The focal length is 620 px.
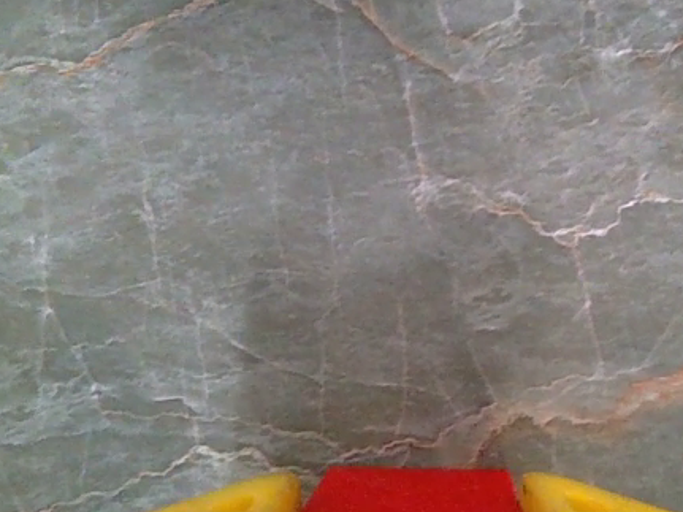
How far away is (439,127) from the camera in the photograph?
107 mm

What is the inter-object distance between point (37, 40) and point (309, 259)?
0.066m

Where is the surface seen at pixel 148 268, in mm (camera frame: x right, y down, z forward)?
(-35, 2, 117)

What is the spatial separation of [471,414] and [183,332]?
54 mm

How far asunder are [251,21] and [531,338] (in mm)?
75

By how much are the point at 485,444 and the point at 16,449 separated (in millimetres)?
87

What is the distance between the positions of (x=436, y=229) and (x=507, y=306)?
1.8 cm

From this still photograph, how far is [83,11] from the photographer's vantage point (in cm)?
12.1

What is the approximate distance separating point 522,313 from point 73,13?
0.099 m

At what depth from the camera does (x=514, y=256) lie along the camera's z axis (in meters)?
0.104

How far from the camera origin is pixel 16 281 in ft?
0.401

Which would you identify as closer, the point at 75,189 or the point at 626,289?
the point at 626,289

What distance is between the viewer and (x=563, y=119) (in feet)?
0.338

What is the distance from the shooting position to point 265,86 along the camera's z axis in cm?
11.4

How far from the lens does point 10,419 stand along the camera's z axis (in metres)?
0.122

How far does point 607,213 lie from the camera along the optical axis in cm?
10.1

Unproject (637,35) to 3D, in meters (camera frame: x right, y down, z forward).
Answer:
(0.050, -0.038, 0.101)

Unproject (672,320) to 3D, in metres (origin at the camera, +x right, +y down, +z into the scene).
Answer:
(0.056, 0.011, 0.098)

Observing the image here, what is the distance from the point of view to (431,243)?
10.7 cm

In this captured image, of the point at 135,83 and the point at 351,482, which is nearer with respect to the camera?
the point at 351,482
